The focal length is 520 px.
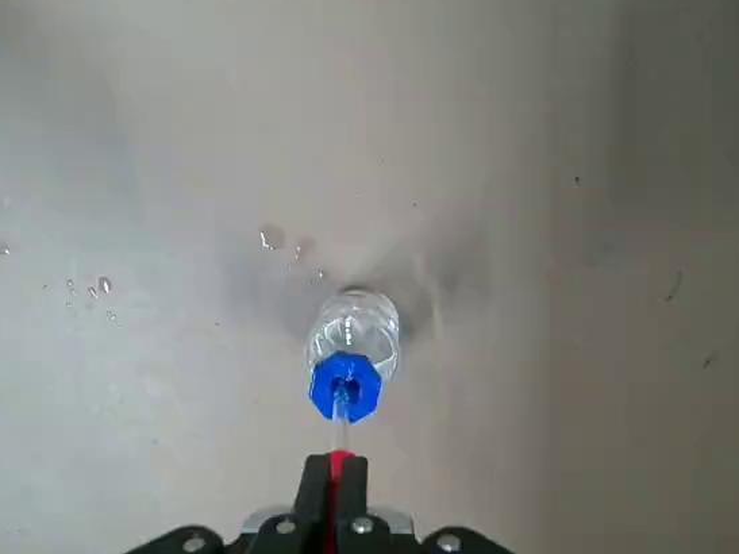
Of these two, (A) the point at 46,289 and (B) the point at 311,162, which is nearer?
(B) the point at 311,162

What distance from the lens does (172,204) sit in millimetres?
353

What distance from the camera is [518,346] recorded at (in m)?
0.358

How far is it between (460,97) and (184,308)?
23.3cm

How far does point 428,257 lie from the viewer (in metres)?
0.348

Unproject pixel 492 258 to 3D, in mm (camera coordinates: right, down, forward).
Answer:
(81, -12, 346)

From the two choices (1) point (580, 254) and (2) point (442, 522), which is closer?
(1) point (580, 254)

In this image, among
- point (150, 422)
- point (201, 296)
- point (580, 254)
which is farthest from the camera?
point (150, 422)

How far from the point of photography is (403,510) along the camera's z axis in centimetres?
39.1

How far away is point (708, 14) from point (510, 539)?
0.374m

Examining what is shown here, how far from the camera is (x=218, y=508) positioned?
15.85 inches

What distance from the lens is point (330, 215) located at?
0.347m

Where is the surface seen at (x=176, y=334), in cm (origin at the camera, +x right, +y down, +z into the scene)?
(-13.9, 4.1, 37.3)

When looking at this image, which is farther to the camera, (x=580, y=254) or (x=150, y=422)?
(x=150, y=422)

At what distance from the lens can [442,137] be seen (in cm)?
33.2

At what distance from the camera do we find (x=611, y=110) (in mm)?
322

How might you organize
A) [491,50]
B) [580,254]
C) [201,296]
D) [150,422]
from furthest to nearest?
[150,422], [201,296], [580,254], [491,50]

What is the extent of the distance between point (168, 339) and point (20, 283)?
0.114 metres

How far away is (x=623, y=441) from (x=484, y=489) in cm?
10.6

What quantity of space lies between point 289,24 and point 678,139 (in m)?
0.249

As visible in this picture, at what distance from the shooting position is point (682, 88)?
317 mm

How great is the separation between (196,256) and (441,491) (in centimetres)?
24.7

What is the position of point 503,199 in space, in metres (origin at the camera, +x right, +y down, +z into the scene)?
(0.086, -0.050, 0.337)
